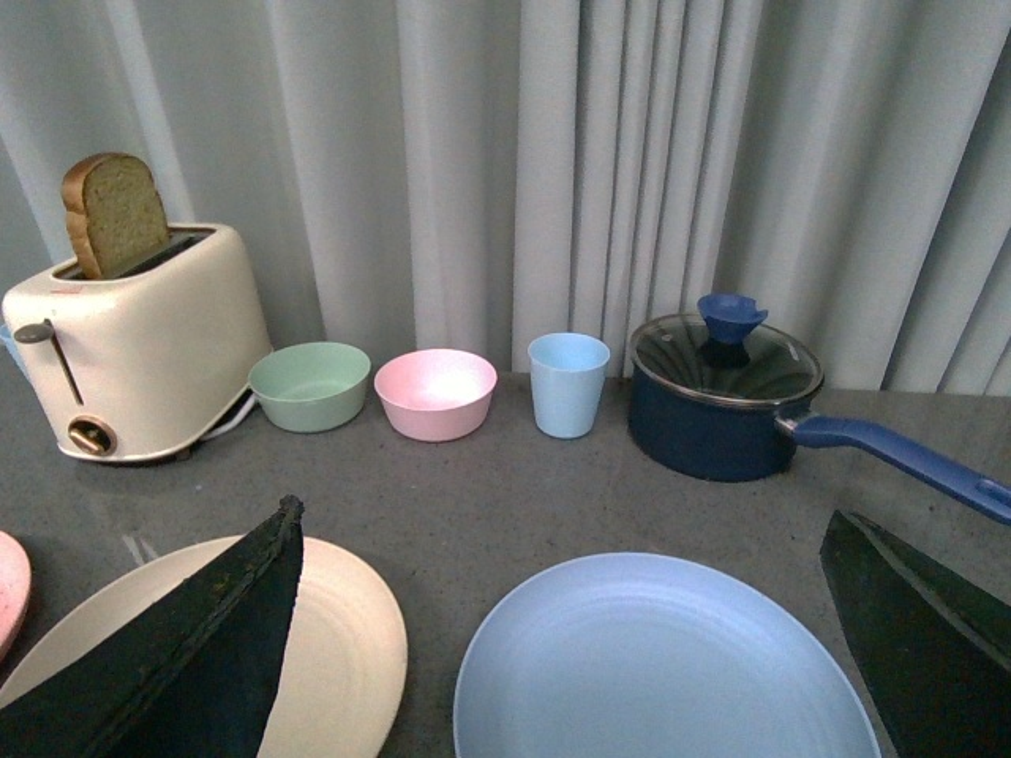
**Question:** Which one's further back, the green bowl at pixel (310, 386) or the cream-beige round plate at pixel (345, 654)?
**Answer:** green bowl

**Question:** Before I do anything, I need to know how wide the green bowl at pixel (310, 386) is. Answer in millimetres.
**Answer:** 108

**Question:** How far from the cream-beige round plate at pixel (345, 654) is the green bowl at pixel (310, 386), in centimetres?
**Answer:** 34.0

